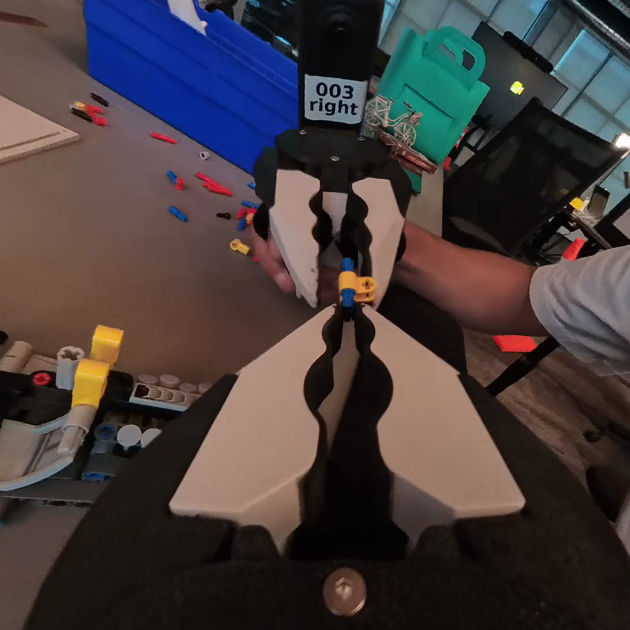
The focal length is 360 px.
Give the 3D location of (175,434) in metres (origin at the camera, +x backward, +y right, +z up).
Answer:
(-0.080, -0.029, -0.026)

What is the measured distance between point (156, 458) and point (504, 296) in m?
0.405

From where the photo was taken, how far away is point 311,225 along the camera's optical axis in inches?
7.43

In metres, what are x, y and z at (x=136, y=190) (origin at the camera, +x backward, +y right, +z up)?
(-0.328, -0.145, 0.102)

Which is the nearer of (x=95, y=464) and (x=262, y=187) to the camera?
(x=95, y=464)

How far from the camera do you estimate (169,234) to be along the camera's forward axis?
0.305 metres

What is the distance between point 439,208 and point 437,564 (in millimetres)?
862

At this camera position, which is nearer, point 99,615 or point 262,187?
point 99,615

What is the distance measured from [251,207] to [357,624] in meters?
0.389

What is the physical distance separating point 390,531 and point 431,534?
138 mm

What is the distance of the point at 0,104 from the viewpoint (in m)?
0.329

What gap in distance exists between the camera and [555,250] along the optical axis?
161.70 inches

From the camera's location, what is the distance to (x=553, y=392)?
197.6 cm

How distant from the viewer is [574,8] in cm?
489.6

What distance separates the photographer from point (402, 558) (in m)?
0.162

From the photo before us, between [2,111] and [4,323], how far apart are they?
0.226m

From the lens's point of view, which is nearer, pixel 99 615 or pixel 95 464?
pixel 99 615

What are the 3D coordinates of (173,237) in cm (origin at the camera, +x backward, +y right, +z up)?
(-30.4, -10.8, 6.0)

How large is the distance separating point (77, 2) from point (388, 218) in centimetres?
72.1

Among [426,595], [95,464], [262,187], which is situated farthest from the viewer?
[262,187]

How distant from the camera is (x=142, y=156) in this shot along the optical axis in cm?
37.4

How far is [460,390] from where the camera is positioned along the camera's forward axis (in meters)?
0.086

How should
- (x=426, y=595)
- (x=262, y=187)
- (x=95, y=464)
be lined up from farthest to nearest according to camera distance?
(x=262, y=187)
(x=95, y=464)
(x=426, y=595)
